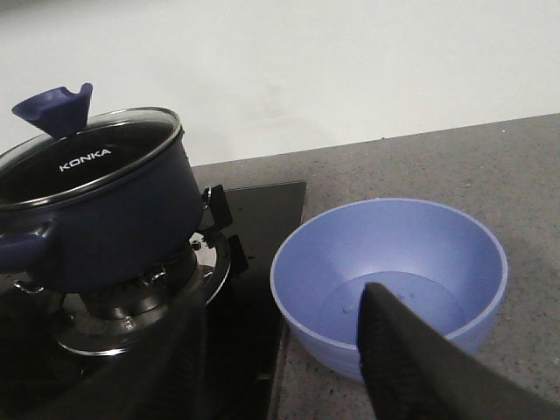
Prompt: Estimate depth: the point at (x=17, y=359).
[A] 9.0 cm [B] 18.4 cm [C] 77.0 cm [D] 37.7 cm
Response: [D] 37.7 cm

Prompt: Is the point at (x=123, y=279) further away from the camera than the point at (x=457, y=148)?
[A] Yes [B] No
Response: [B] No

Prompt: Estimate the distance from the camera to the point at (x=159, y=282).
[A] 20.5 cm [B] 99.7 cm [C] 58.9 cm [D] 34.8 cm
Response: [D] 34.8 cm

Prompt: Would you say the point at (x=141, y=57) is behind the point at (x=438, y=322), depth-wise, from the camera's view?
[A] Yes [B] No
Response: [A] Yes

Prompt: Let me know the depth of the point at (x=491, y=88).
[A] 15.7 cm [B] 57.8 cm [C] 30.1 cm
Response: [B] 57.8 cm

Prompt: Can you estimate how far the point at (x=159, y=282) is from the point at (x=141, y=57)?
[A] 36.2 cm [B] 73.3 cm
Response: [A] 36.2 cm

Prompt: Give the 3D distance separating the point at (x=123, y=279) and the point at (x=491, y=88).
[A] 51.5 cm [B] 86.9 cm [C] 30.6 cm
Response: [A] 51.5 cm

